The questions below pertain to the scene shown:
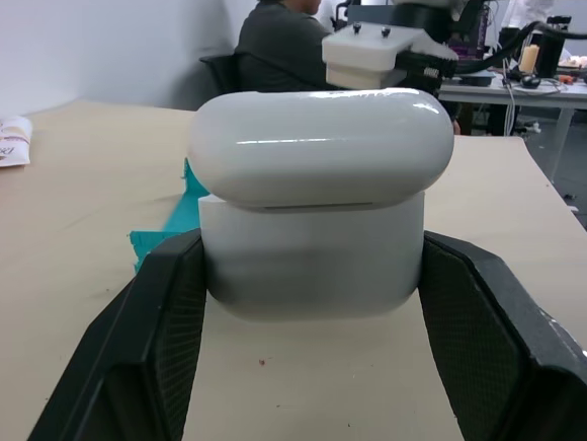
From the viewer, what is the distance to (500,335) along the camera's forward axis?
0.207 feet

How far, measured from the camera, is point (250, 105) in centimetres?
7.9

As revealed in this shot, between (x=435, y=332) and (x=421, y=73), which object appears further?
(x=421, y=73)

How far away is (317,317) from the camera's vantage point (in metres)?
0.09

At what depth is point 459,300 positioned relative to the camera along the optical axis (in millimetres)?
75

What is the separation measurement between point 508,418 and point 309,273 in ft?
0.14

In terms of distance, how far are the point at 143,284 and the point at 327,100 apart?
0.05m

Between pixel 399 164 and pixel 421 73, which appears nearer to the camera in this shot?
pixel 399 164

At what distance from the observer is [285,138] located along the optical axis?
0.241 ft

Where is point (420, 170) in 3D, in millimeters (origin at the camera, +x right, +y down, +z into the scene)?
(23, -9, 74)

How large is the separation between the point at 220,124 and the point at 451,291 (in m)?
0.06

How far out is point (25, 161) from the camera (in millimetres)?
471

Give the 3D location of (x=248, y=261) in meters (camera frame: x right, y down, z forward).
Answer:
(-0.010, 0.009, 0.085)

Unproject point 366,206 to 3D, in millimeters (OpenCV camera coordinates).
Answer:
(15, -3, 81)

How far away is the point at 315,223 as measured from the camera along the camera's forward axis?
0.08m

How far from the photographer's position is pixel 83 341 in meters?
0.06

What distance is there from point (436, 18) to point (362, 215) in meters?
0.23

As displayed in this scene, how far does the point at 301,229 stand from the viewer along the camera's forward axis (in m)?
0.08

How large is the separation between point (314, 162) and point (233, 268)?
1.17 inches

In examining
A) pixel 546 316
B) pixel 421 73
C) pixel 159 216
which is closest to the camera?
pixel 546 316

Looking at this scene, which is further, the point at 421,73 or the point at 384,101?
the point at 421,73

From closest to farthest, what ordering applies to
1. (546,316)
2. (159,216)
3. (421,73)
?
(546,316) < (421,73) < (159,216)
